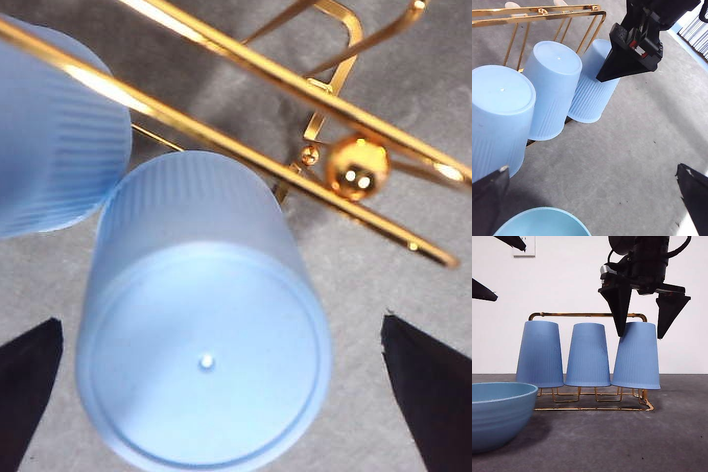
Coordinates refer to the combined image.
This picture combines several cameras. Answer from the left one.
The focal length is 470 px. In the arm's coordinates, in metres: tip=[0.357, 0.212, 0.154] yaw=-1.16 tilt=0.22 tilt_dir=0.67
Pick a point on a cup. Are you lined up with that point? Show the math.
Cup: at (205, 358)
Where the gripper would land: (225, 333)
Offset right in the image ≈ -0.004 m
Offset up in the image ≈ 0.004 m
Image right, in the arm's axes = (cos(yaw), sin(yaw)) = (cos(-1.16), sin(-1.16)) = (0.399, -0.917)
Image up, in the arm's axes = (-sin(yaw), cos(yaw)) = (0.917, 0.399)
Move = offset right · image right + offset up · image up = -0.004 · (0.399, -0.917) + 0.004 · (0.917, 0.399) = (0.002, 0.005) m
Target = tip + move = (0.357, 0.212) + (0.002, 0.005) = (0.359, 0.217) m
Length of the move = √(0.002² + 0.005²) = 0.005 m
Lined up (within 0.02 m)? 0.005 < 0.02, so yes
